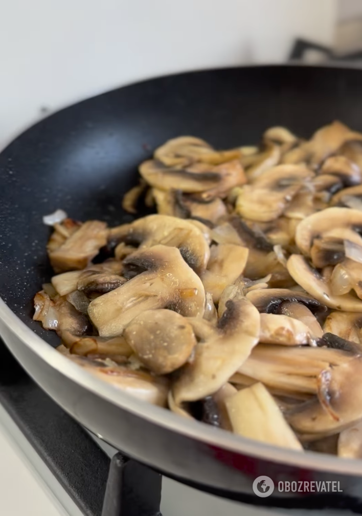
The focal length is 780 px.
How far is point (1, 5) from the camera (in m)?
0.333
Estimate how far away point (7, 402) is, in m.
0.299
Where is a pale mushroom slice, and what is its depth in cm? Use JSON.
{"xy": [149, 290], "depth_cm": 27.9}
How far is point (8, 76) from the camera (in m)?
0.347
